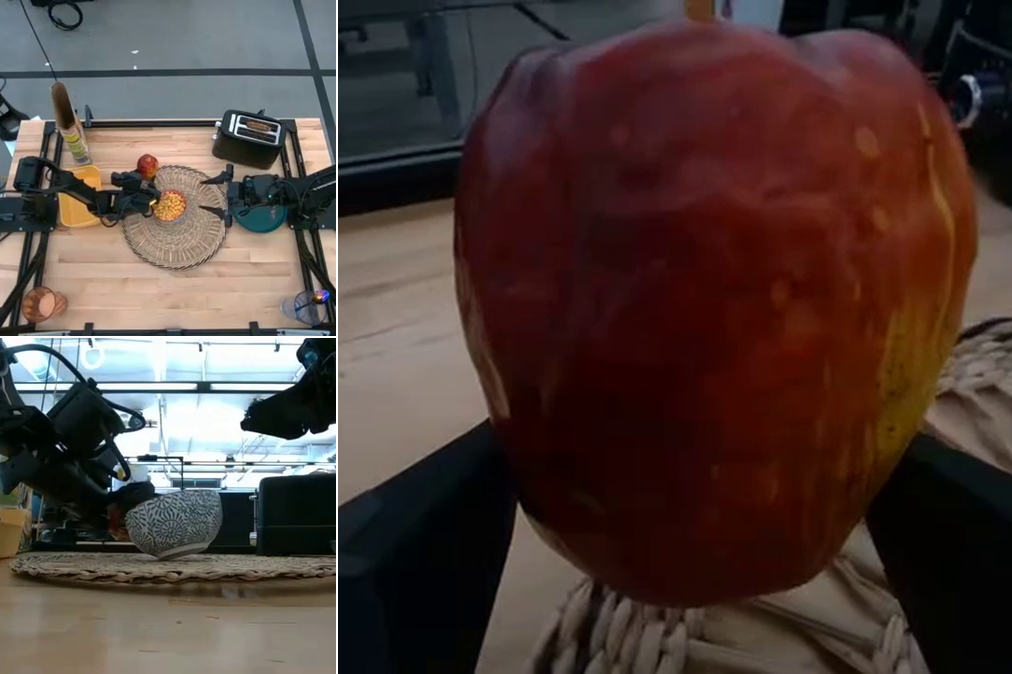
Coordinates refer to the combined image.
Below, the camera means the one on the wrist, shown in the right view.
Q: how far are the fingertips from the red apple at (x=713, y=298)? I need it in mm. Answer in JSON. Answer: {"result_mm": 54}
